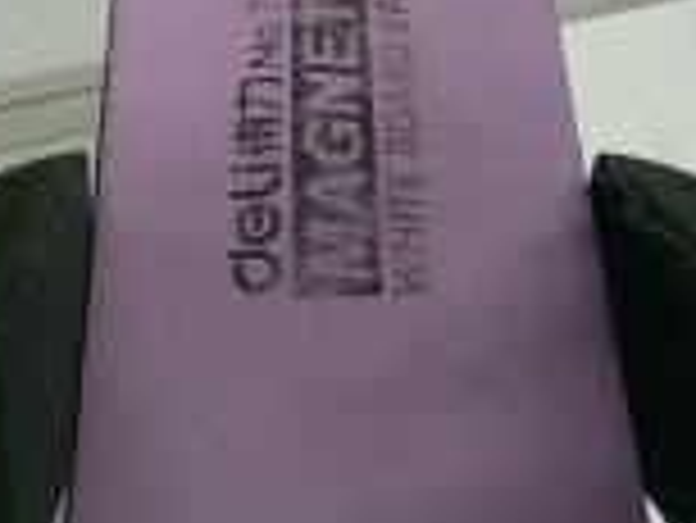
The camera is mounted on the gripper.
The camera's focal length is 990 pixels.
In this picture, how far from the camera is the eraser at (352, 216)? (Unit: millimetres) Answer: 95
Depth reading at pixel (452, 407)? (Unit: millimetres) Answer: 91
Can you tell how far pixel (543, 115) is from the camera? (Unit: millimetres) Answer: 98
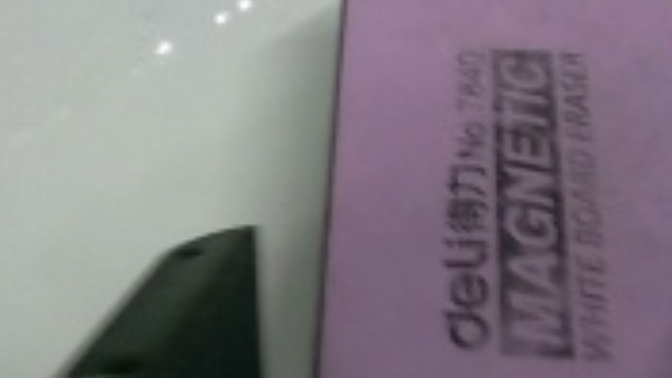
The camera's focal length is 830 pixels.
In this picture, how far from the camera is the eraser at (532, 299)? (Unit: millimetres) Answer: 86
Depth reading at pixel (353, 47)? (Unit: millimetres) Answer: 105
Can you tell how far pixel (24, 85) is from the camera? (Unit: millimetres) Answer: 157
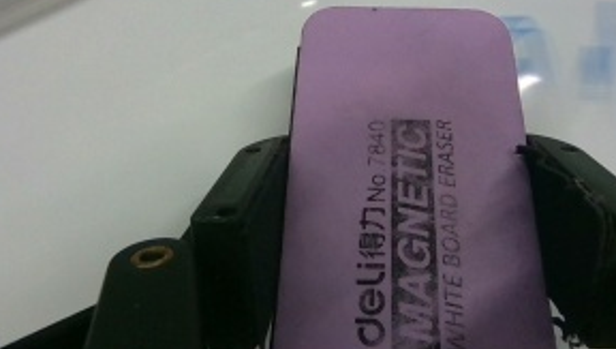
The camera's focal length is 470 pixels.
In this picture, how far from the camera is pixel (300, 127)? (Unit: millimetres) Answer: 91
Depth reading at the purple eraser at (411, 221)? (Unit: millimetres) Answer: 81
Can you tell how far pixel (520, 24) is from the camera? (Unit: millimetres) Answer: 138
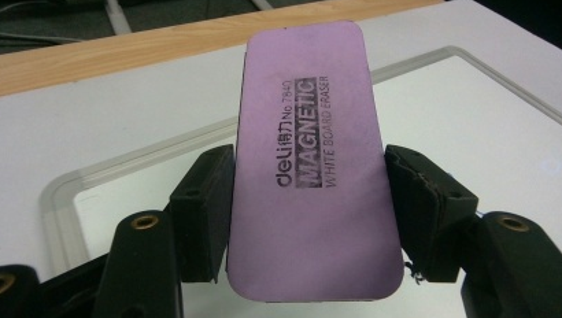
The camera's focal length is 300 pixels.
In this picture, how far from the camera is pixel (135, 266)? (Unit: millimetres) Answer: 56
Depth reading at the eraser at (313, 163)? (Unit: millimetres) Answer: 94
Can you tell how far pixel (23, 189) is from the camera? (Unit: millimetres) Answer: 198
